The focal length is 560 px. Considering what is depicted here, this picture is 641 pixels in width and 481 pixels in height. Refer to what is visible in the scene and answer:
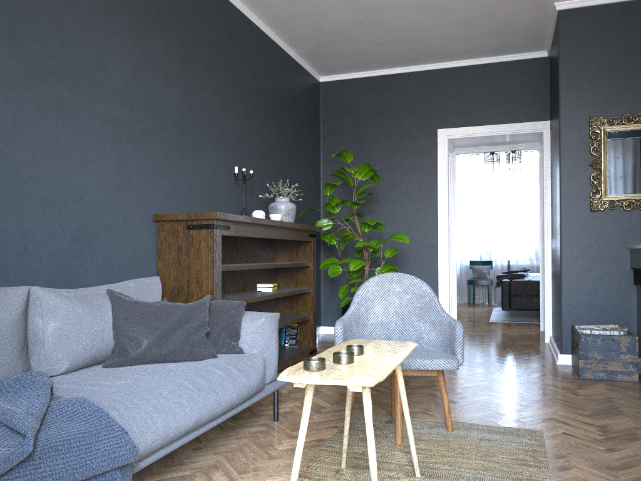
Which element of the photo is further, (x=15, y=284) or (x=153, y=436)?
(x=15, y=284)

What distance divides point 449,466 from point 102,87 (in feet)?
8.57

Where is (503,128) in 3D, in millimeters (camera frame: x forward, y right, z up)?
(5823, 1921, 1272)

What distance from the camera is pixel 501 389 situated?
3731 millimetres

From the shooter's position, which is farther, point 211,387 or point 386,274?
point 386,274

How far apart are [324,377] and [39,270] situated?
5.49 ft

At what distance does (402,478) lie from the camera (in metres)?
2.25

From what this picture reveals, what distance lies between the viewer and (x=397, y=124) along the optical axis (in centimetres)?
623

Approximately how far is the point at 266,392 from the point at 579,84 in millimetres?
3644

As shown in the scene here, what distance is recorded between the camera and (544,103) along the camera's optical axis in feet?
18.8

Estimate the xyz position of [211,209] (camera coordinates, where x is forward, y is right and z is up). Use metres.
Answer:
(4.14, -0.81, 0.30)

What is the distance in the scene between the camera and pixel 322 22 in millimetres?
4992

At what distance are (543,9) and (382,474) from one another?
4.19 metres

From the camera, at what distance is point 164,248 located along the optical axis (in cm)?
346

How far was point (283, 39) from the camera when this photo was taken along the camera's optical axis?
17.7 feet

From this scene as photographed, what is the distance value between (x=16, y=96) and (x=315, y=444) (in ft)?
6.96

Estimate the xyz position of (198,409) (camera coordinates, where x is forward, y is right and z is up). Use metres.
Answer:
(2.15, -0.47, -0.62)

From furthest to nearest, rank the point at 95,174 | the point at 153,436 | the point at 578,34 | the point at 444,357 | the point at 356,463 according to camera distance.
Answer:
1. the point at 578,34
2. the point at 95,174
3. the point at 444,357
4. the point at 356,463
5. the point at 153,436

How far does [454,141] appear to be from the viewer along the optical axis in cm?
646

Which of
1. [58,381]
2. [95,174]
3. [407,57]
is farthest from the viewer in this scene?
[407,57]

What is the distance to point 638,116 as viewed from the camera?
4406 millimetres

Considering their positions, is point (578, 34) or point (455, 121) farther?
point (455, 121)

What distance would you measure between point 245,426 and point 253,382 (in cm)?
48
